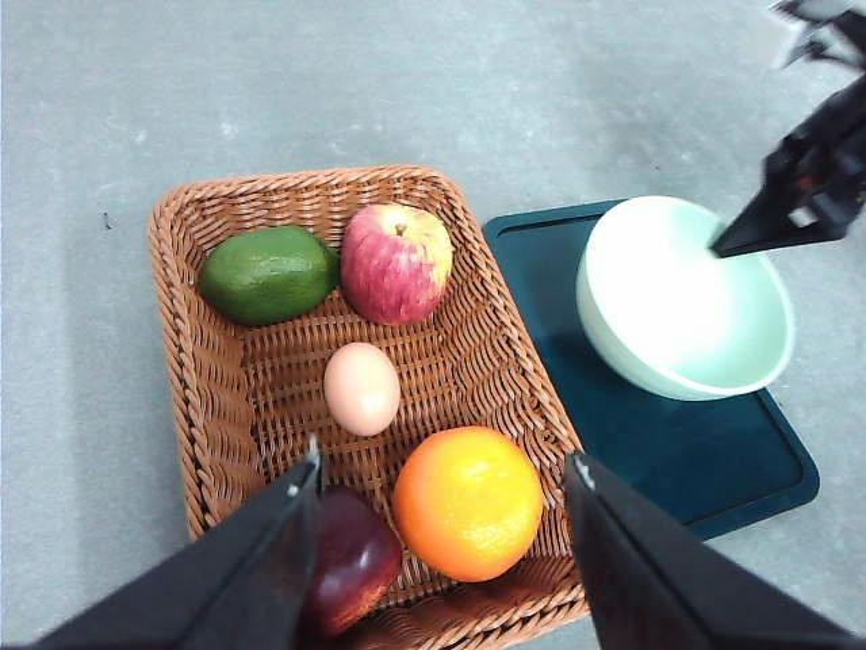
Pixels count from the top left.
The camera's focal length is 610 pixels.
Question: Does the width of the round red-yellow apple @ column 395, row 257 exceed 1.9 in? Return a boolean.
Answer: True

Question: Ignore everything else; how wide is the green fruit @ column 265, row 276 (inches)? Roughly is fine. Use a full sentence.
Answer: Width-wise, the green fruit @ column 265, row 276 comes in at 2 in.

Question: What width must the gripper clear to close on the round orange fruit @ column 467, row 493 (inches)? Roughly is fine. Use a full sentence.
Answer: The physical width of the round orange fruit @ column 467, row 493 comes out to 3 in.

